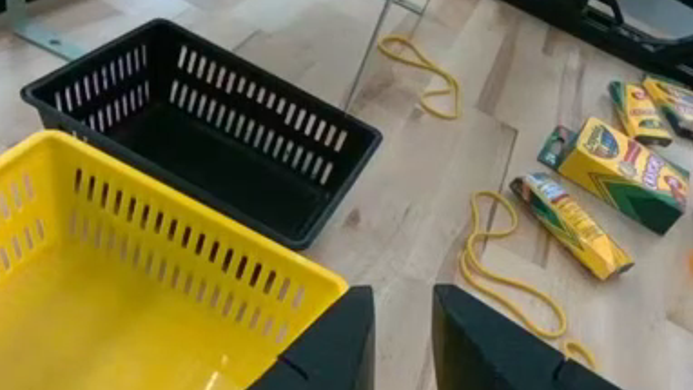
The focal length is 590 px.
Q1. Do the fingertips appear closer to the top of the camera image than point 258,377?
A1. Yes.

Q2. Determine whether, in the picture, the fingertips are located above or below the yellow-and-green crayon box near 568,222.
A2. Below.

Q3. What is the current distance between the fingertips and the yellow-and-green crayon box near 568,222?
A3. 32.5 centimetres.

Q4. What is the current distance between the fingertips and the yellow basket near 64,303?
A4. 20.6 centimetres.

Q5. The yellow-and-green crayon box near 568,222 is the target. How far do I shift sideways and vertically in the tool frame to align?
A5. Right: 13.7 centimetres and down: 9.5 centimetres.

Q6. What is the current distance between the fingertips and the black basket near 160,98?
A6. 29.5 centimetres.

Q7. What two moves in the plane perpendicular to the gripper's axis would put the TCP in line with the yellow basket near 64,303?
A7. Left: 13.9 centimetres and down: 7.5 centimetres.

